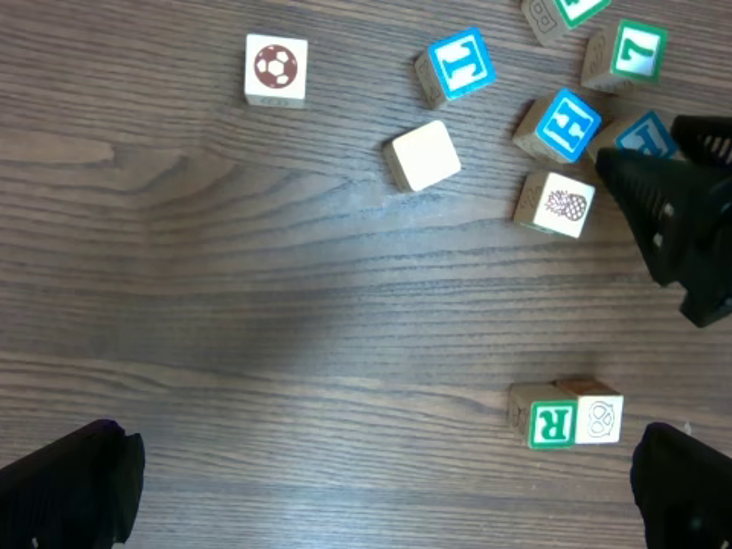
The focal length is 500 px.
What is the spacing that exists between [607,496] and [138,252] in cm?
34.8

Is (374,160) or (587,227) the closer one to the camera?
(374,160)

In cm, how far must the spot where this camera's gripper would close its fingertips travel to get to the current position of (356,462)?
23.6

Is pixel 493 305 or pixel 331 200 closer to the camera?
pixel 331 200

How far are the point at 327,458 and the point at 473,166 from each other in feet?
0.66

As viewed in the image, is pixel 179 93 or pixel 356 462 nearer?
pixel 179 93

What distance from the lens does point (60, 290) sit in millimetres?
278

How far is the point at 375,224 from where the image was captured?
0.974ft

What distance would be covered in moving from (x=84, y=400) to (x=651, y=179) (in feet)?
1.08

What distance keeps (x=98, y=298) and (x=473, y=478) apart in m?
0.26

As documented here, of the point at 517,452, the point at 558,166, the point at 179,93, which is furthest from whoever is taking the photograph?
the point at 517,452

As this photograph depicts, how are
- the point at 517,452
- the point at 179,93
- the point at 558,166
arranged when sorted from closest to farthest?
the point at 179,93, the point at 558,166, the point at 517,452

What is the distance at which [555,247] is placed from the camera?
314 millimetres

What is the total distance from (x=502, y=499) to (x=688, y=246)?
205 millimetres

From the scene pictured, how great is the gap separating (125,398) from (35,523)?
9.31 inches

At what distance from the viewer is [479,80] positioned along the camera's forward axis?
263mm

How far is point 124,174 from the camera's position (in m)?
0.28

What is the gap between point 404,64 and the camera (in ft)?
0.94

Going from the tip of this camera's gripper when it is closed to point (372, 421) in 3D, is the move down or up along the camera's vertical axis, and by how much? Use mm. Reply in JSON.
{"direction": "down", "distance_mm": 59}

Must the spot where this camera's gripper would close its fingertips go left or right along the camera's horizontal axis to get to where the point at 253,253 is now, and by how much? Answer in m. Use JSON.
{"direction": "left", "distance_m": 0.065}

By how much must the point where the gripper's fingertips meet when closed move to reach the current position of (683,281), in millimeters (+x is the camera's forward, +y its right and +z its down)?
(139, 152, -31)

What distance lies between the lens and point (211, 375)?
0.29 m

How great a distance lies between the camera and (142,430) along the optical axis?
294 millimetres

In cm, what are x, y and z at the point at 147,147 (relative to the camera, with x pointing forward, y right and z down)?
(27.5, -12.1, -7.1)

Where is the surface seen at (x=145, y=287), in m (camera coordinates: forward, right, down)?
(0.284, -0.126, 0.007)

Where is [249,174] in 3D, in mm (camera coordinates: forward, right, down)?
(284, -67, -57)

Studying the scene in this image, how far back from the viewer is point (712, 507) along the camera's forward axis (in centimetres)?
6.8
